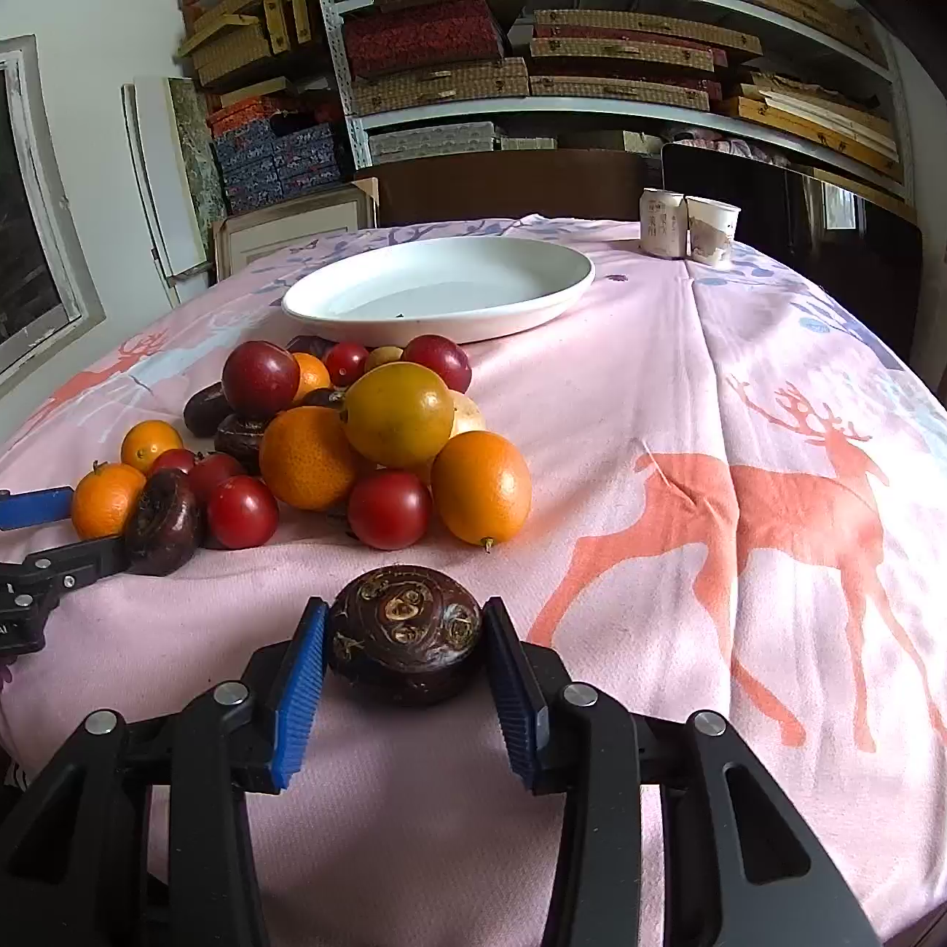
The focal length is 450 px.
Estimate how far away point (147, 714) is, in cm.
11.1
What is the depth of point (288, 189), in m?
1.320
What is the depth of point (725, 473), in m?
0.158
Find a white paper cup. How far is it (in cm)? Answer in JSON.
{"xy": [713, 218], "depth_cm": 36.5}
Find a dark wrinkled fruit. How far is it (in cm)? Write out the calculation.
Pixel: (401, 626)
Edge pixels: (326, 627), (477, 642)
Size in pixels = √((477 - 326)² + (642 - 627)²) = 152 px
Actual size ≈ 3.7 cm
Depth = focal length · actual size / size in pixels = 450 · 3.7 / 152 = 11.0 cm
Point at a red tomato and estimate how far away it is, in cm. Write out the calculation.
Pixel: (389, 508)
Edge pixels: (347, 510), (430, 510)
Size in pixels = 430 - 347 = 83 px
Actual size ≈ 2.9 cm
Depth = focal length · actual size / size in pixels = 450 · 2.9 / 83 = 15.7 cm
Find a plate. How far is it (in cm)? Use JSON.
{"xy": [458, 287], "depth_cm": 37.5}
